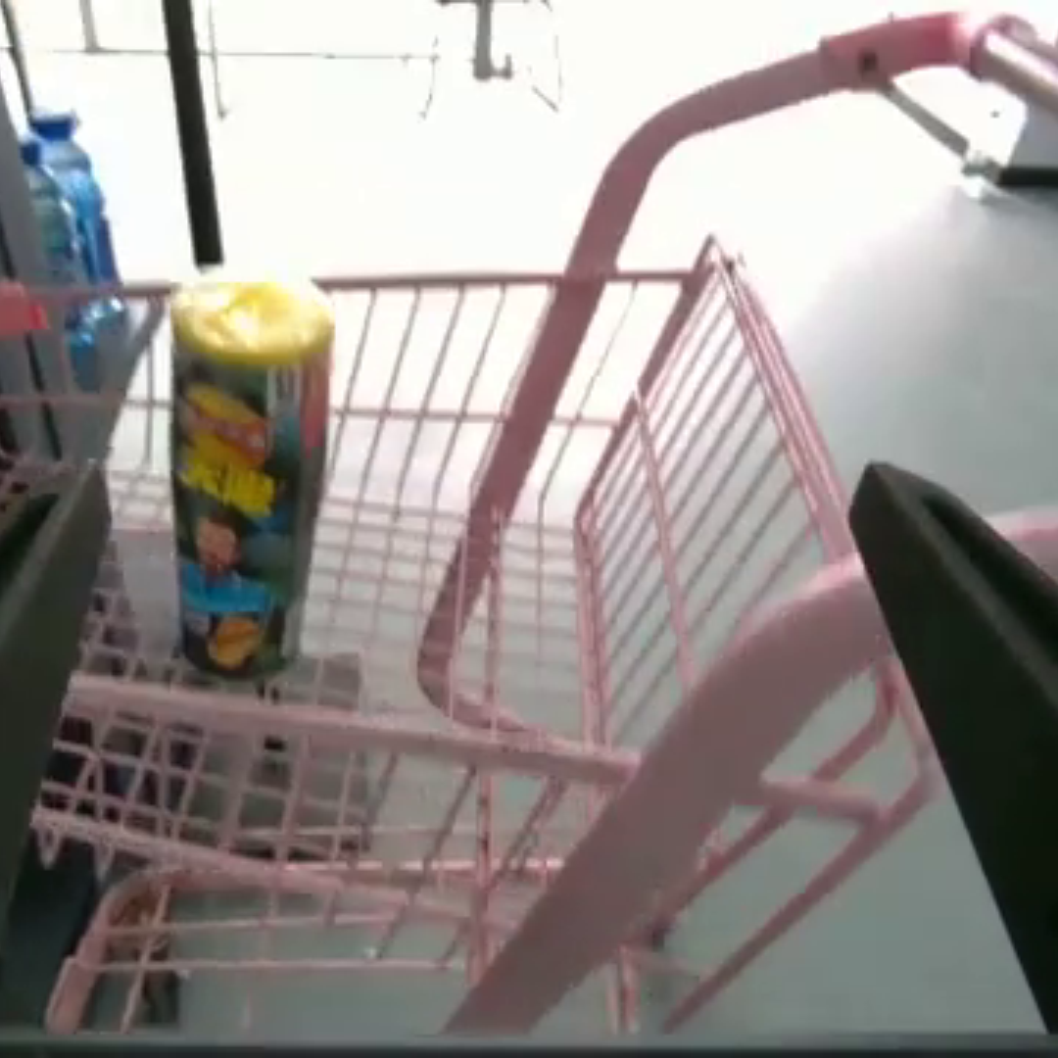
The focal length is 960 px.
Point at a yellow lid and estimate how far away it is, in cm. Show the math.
Pixel: (245, 321)
Opposite edges: (171, 319), (329, 325)
Size in the image = √((329 − 171)² + (325 − 319)²) = 158 px
True size ≈ 6.4 cm
Distance = focal length × true size ÷ size in the image = 960 × 6.4 ÷ 158 = 38.9 cm
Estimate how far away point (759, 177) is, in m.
2.775
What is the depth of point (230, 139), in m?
3.015
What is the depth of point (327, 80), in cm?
340.8
